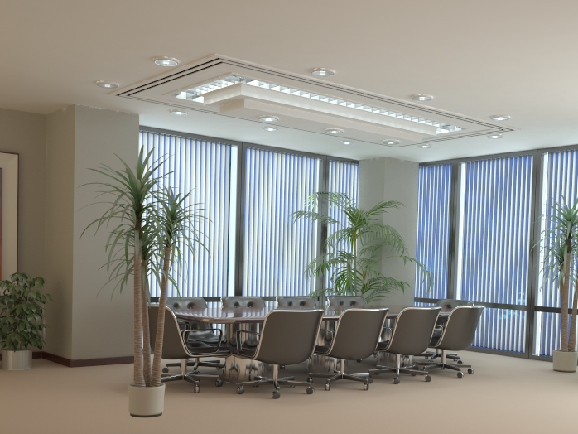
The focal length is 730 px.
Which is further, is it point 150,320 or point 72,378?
point 72,378

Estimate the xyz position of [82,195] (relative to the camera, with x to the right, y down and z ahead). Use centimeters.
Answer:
(-239, -24, 874)

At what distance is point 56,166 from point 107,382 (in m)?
2.95

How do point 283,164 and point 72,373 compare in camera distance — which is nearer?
point 72,373

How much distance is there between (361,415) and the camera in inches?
240

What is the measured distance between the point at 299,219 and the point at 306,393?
192 inches

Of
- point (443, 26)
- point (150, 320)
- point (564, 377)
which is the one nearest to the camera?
point (443, 26)

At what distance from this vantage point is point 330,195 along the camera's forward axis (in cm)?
1156

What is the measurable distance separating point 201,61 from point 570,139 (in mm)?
5412

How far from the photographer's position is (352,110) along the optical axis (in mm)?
8378

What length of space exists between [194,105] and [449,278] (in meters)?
5.25

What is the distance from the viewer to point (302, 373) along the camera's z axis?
27.8 ft

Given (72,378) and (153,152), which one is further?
(153,152)

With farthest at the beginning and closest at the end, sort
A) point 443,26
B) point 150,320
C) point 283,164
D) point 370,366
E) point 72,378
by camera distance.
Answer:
point 283,164 > point 370,366 > point 72,378 > point 150,320 > point 443,26

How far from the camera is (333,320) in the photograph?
301 inches

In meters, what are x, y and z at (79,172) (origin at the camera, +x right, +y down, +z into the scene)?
(-2.41, -0.50, 8.73)

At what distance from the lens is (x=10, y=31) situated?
20.1 feet

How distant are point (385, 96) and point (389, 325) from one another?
297 centimetres

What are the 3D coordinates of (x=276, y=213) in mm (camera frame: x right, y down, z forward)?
(-193, -49, 11428)

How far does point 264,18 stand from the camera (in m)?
5.49

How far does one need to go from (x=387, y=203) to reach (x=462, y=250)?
1597 millimetres

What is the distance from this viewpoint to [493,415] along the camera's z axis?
6.18 metres

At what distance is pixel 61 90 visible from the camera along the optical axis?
8.11m
